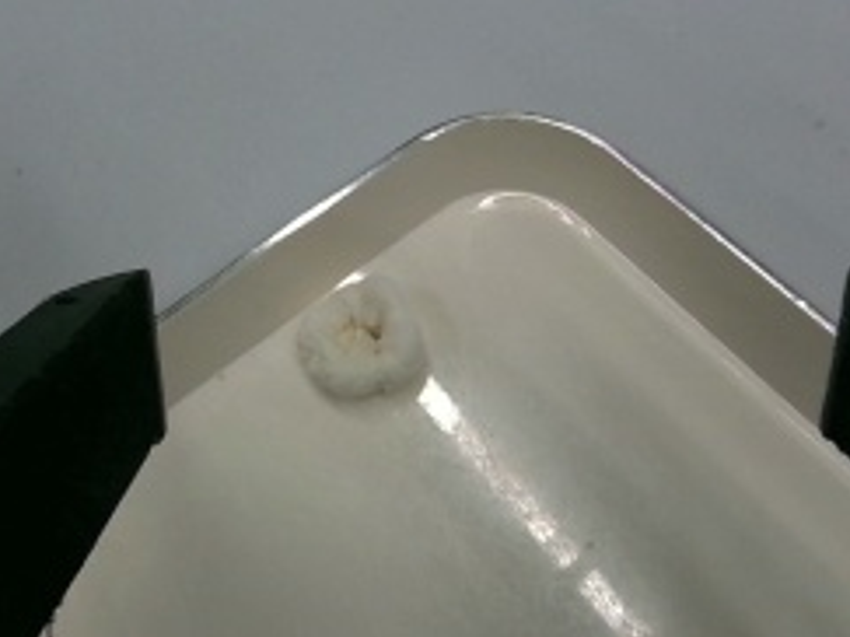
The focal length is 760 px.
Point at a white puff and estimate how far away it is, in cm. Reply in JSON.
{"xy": [358, 341], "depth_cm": 14.4}
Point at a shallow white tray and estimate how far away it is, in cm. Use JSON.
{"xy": [589, 505], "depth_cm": 13.4}
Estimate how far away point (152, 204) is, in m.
0.178
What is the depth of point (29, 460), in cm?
6.6
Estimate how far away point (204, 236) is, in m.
0.172
